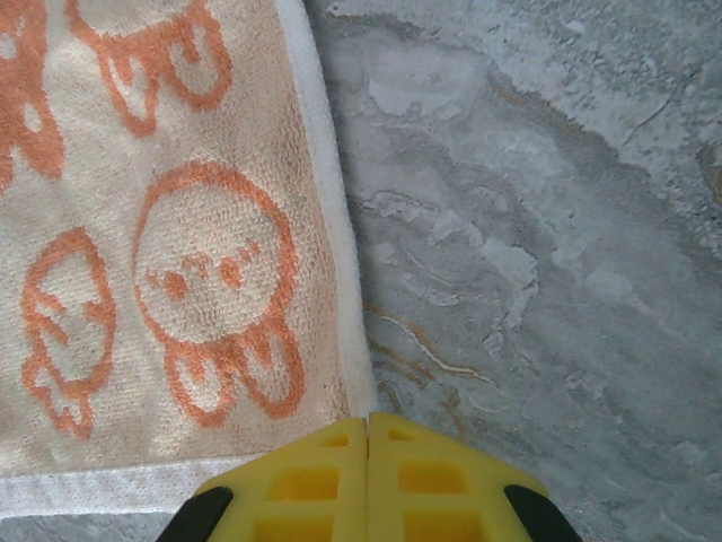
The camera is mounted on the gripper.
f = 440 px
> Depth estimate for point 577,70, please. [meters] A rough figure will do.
approximately 0.08 meters
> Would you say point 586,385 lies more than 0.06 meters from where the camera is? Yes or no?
yes
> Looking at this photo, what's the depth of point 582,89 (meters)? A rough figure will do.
approximately 0.08 meters
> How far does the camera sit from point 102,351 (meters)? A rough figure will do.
approximately 0.13 meters
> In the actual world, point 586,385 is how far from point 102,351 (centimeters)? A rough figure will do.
approximately 13 centimeters
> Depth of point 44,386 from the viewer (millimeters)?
approximately 136 millimeters
